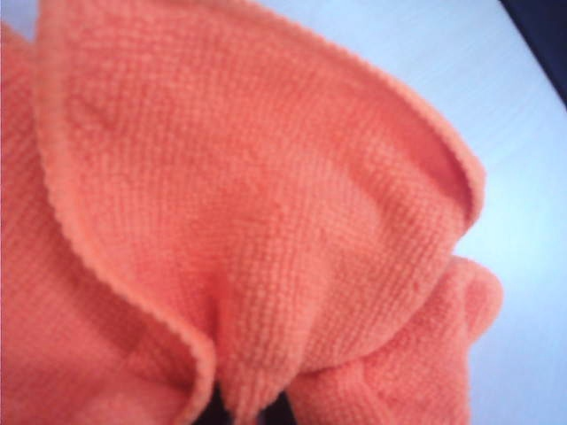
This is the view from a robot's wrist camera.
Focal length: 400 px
(1) What's the camera's distance to the spot at (184, 166)? No need to be exact.
Solution: 9 cm
(2) In this image, is the spot at (224, 390) over 4 cm away from the camera? (yes/no)
Solution: Yes
(3) From where the camera is, is the spot at (255, 58) the more distant one compared to the spot at (431, 72)? (yes/no)
Solution: No
(4) 19 cm: is the spot at (67, 274) farther than that from the camera? (yes/no)
Solution: No
